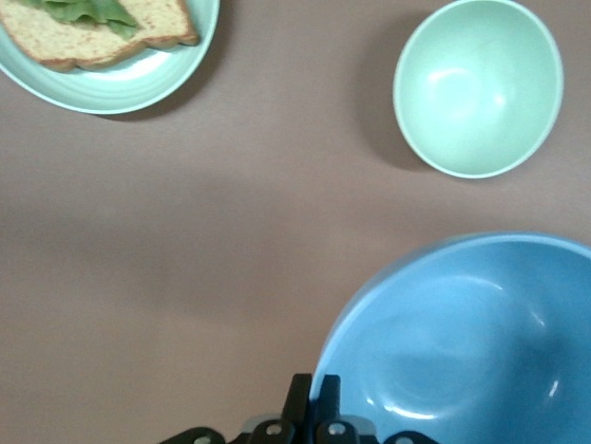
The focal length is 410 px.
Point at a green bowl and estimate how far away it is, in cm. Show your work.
Location: (479, 73)
Endpoints: (394, 89), (563, 89)
Apparent span = 563 - 394 = 169 px
Physical span ~ 13.6 cm
Depth = focal length * physical span / apparent span = 410 * 13.6 / 169 = 33.0 cm
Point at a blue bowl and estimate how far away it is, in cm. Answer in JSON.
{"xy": [508, 346], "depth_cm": 19.4}
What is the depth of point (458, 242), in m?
0.136
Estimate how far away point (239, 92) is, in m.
0.361
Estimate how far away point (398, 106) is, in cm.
31.8
